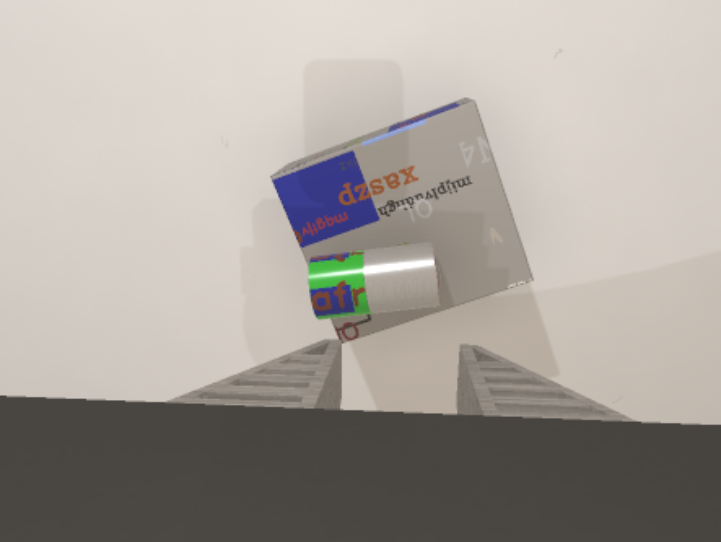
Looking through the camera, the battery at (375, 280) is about 22.1 centimetres away.
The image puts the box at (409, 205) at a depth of 23.6 centimetres.
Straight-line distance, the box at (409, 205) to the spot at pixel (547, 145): 7.8 centimetres.
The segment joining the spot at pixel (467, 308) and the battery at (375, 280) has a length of 8.6 centimetres.
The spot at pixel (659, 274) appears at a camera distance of 27.6 centimetres.
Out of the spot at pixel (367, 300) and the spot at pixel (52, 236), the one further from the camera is the spot at pixel (52, 236).
